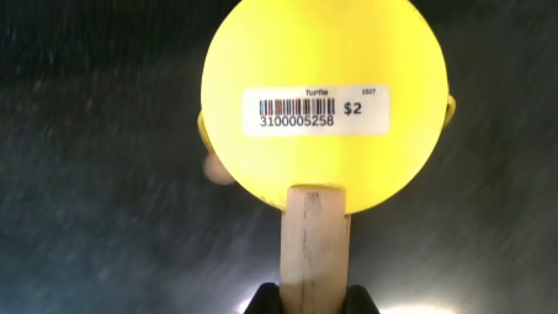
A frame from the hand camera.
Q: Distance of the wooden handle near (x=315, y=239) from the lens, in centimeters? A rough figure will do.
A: Somewhere near 8 cm.
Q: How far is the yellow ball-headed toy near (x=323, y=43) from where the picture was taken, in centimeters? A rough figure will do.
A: The yellow ball-headed toy near (x=323, y=43) sits about 9 cm away.
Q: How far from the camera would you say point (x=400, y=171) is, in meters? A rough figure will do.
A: Roughly 0.08 m.
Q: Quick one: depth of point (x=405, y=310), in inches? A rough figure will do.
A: Point (x=405, y=310) sits about 8 in away.
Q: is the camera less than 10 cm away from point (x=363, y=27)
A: yes
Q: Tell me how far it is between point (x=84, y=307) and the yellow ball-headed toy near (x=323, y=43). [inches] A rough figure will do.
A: Close to 9 in.
